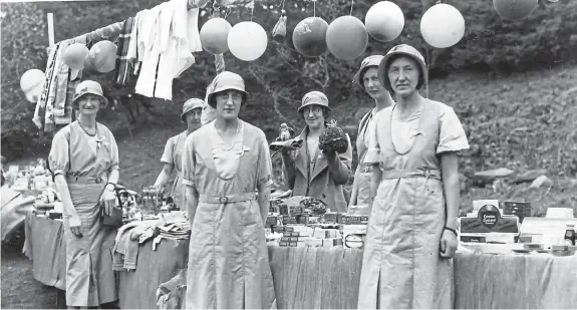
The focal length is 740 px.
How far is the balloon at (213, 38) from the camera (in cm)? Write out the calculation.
Edges: (215, 17), (215, 54)
Actual size ~ 30.0 cm
Apparent size = 54 - 17 = 37 px
Depth = focal length * actual size / apparent size = 740 * 30.0 / 37 = 600.0 cm
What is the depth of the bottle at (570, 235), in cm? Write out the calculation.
Edges: (572, 224), (572, 245)
Actual size ~ 12.0 cm
Apparent size = 245 - 224 = 21 px
Depth = focal length * actual size / apparent size = 740 * 12.0 / 21 = 422.9 cm
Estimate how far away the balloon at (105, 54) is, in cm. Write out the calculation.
Edges: (103, 40), (103, 73)
Actual size ~ 31.7 cm
Apparent size = 73 - 40 = 33 px
Depth = focal length * actual size / apparent size = 740 * 31.7 / 33 = 710.8 cm
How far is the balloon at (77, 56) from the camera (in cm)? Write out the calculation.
Edges: (75, 42), (75, 69)
Actual size ~ 25.7 cm
Apparent size = 69 - 42 = 27 px
Depth = focal length * actual size / apparent size = 740 * 25.7 / 27 = 704.4 cm
